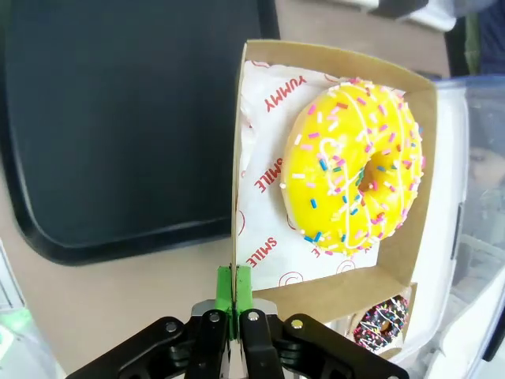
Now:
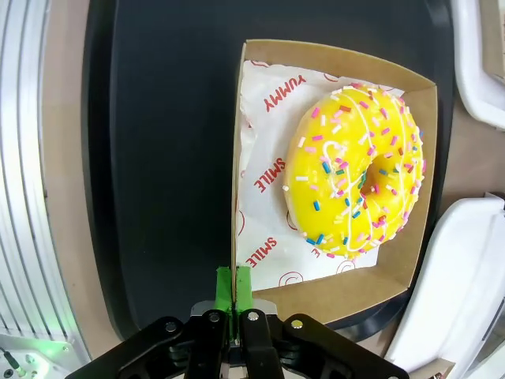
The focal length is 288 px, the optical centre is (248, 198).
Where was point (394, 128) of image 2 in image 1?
moved
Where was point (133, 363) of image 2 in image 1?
on the gripper
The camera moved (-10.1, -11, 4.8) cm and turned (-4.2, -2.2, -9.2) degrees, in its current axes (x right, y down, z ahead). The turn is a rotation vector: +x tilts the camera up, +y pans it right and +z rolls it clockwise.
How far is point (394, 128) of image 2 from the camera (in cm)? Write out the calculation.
In image 1: it moved, so can't triangulate
Depth by eye ≈ 13.5 cm
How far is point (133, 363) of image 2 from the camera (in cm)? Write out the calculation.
In image 1: it moves with the camera, so can't triangulate
Depth by eye ≈ 7.4 cm
